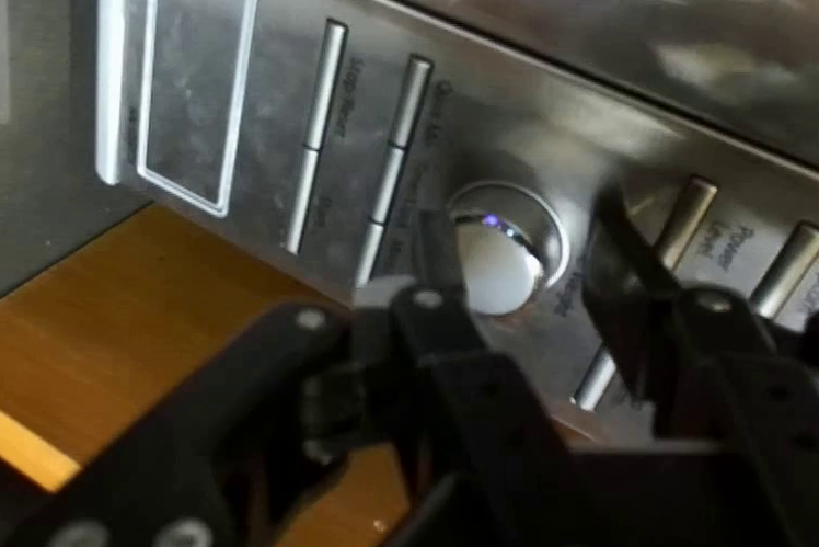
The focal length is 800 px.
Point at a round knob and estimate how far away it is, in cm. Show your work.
Pixel: (511, 242)
Edge pixels: (500, 183), (524, 305)
Apparent span = sqrt((524 - 500)**2 + (305 - 183)**2) = 124 px
Real span ~ 2.7 cm
Distance = focal length * real span / apparent span = 800 * 2.7 / 124 = 17.4 cm
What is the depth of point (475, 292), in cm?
17.4
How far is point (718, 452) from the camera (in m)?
0.099
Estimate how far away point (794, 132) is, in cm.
14.3
